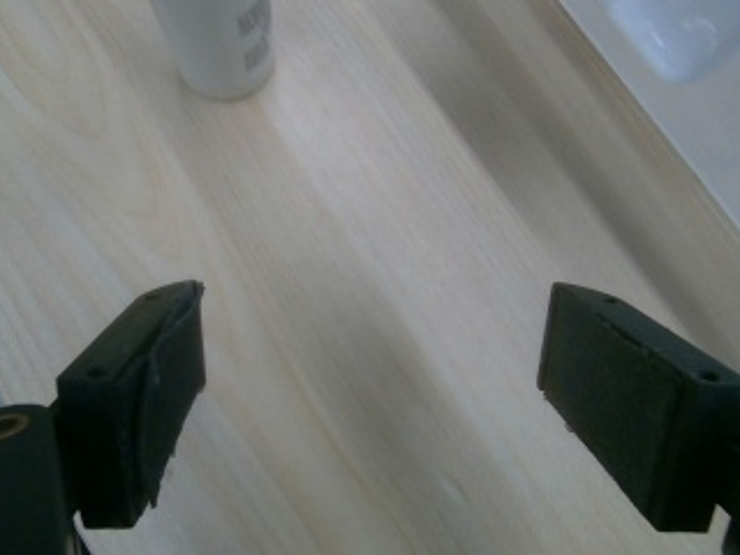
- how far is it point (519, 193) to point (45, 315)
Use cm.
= 14.8
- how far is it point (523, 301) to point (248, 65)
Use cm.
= 10.7
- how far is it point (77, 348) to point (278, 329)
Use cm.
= 5.8
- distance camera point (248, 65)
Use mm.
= 141
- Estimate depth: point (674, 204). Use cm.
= 17.0
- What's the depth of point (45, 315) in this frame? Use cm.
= 13.8
